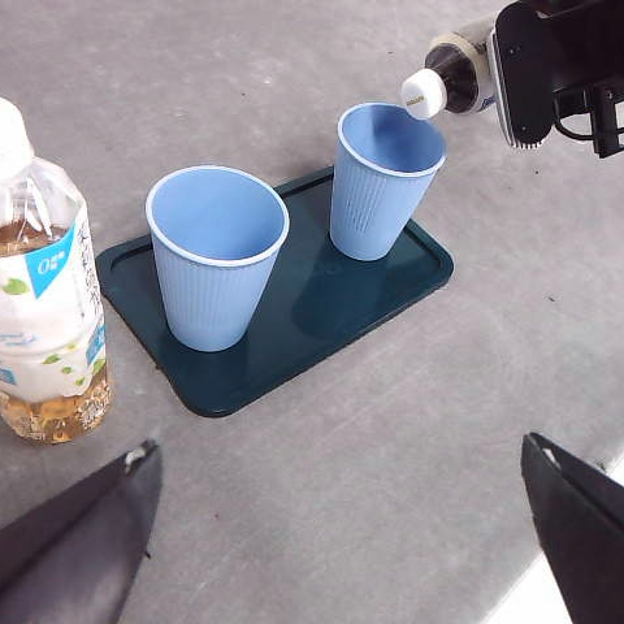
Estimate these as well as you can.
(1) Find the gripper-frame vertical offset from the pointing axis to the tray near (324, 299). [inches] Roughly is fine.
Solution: 3 inches down.
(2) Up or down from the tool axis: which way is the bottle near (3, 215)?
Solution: Up.
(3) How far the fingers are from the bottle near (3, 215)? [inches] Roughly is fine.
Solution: 7 inches.
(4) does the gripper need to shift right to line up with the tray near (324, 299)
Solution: No.
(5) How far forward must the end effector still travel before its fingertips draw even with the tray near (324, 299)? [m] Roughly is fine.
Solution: 0.34 meters.
